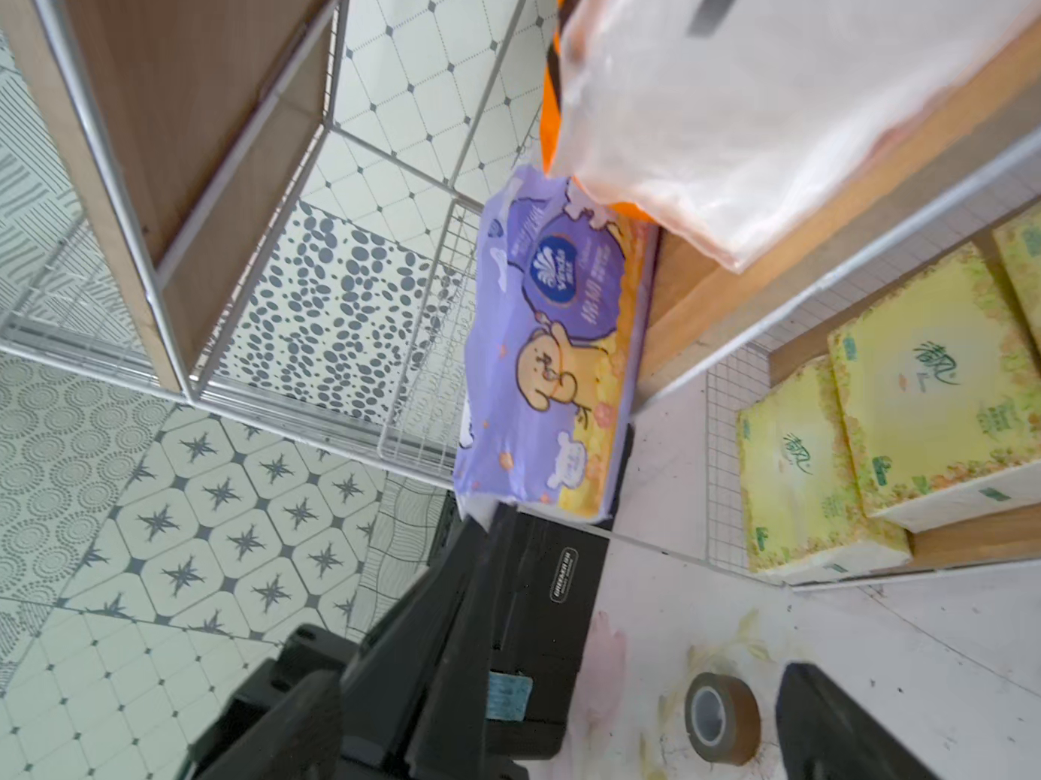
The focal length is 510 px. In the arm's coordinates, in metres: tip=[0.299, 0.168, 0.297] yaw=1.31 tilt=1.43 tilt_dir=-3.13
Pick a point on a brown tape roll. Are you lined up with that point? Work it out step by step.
Brown tape roll: at (721, 718)
Going straight down, the gripper lands: right of the image
Error right in the image ≈ -0.225 m
Error up in the image ≈ 0.089 m
Image right, in the arm's axes = (cos(yaw), sin(yaw)) = (cos(1.31), sin(1.31)) = (0.258, 0.966)
Image up, in the arm's axes = (-sin(yaw), cos(yaw)) = (-0.966, 0.258)
Move = error right × image right + error up × image up = -0.225 × (0.258, 0.966) + 0.089 × (-0.966, 0.258) = (-0.144, -0.194) m
Target = tip + move = (0.299, 0.168) + (-0.144, -0.194) = (0.155, -0.026) m
Distance to move = √((-0.144)² + (-0.194)²) = 0.242 m
Lined up (within 0.02 m)? 0.242 ≥ 0.02, so no
